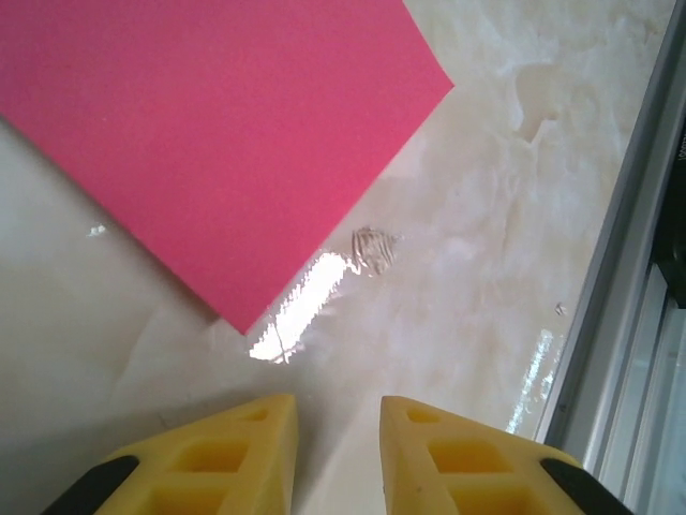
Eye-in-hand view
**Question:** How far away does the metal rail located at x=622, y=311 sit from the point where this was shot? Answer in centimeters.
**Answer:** 21.5cm

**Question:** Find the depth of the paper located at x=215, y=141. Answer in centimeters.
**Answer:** 9.1cm

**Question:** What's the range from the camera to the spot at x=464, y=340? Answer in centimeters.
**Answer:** 13.8cm

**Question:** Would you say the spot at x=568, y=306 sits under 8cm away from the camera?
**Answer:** no

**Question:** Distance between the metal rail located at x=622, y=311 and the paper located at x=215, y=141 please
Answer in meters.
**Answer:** 0.219m

